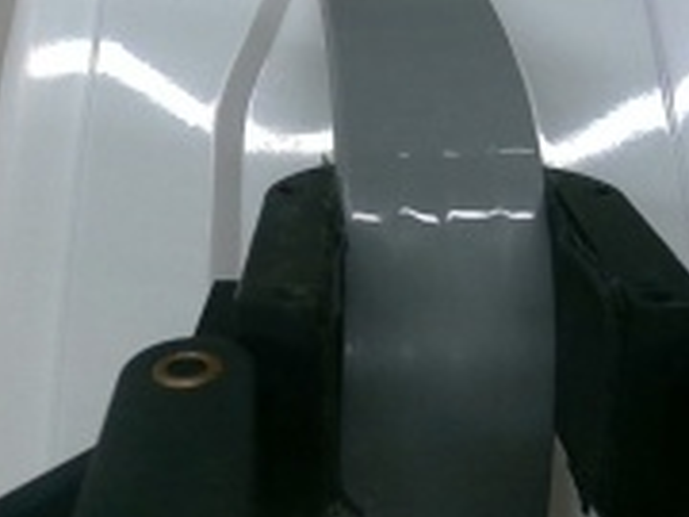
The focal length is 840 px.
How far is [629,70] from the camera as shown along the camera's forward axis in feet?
0.54

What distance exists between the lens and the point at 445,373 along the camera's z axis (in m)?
0.08

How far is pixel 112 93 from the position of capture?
160 millimetres

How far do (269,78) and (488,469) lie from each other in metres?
0.10

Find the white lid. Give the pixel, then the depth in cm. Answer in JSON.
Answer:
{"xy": [132, 105], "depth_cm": 15.8}

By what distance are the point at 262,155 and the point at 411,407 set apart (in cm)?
8.4

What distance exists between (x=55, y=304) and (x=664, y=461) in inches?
4.09

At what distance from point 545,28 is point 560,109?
0.02m

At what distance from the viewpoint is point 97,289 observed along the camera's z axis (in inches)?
5.49

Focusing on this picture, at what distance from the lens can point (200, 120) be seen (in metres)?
0.16

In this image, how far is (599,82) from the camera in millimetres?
165

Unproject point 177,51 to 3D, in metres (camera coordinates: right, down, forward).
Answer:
(-0.033, -0.041, 0.162)

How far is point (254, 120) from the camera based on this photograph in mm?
157

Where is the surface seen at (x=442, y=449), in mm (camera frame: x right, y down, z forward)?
(9, 18, 79)

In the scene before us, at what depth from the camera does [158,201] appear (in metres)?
0.15
